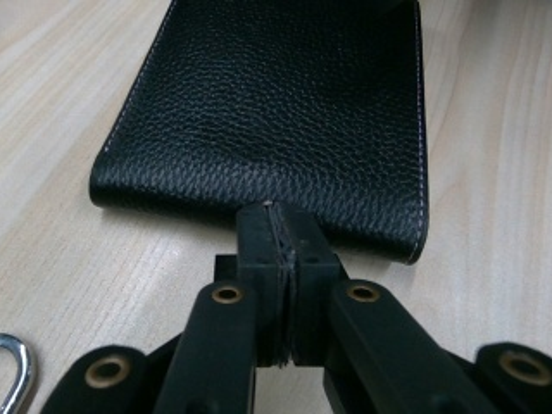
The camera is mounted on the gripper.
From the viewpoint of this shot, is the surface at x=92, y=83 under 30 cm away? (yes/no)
yes
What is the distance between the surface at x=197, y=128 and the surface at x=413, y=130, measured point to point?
6.8 cm
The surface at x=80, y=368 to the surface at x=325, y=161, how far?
8.5 cm
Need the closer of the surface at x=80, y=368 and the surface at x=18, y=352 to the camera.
the surface at x=80, y=368
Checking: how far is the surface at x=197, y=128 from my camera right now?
11.8 cm
